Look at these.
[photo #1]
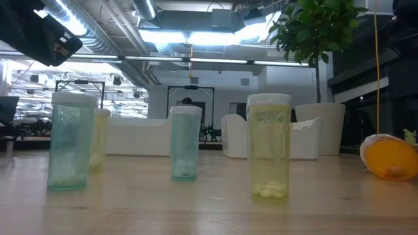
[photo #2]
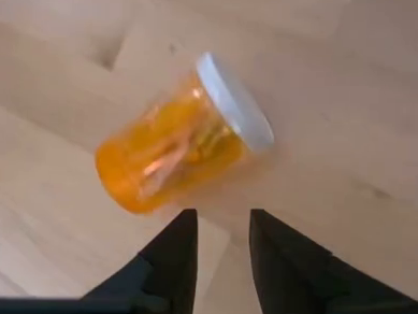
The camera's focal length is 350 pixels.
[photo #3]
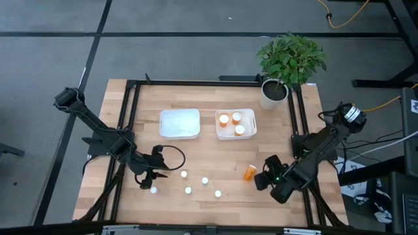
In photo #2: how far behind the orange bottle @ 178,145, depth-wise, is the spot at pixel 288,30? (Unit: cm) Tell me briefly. I'd say 3.3 cm.
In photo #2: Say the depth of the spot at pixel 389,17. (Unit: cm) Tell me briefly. About 14.8 cm from the camera.
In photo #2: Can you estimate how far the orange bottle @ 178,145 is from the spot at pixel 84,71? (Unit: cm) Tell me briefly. Looks like 9.8 cm.
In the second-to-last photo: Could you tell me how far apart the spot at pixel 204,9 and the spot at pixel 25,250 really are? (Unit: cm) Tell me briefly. I get 17.0 cm.
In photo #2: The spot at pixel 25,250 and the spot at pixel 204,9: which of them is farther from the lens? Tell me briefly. The spot at pixel 25,250, it's more distant.
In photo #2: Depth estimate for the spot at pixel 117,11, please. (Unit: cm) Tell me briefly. Looks like 18.6 cm.
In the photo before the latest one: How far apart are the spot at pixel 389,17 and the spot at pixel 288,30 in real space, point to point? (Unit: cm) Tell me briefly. I get 4.1 cm.
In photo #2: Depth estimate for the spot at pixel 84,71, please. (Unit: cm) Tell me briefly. About 19.2 cm.
